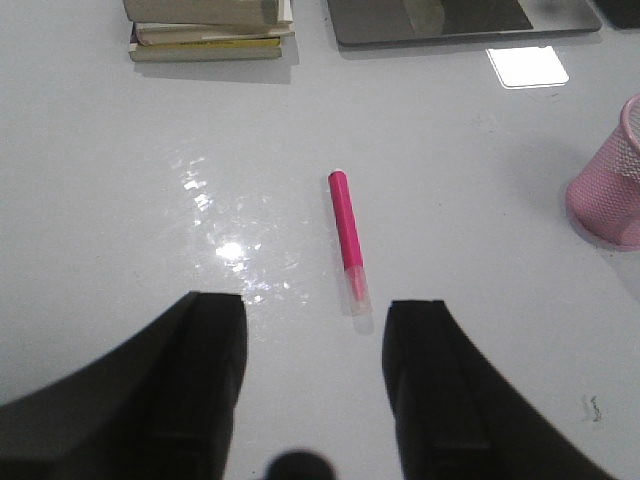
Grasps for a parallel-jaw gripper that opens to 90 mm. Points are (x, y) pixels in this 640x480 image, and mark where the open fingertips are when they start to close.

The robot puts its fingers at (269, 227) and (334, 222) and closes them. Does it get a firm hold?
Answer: No

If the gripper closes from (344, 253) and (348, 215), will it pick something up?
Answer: No

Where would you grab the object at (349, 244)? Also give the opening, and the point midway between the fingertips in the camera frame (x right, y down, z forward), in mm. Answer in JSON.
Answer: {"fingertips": [[324, 236], [368, 231]], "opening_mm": 36, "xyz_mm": [21, 13, 402]}

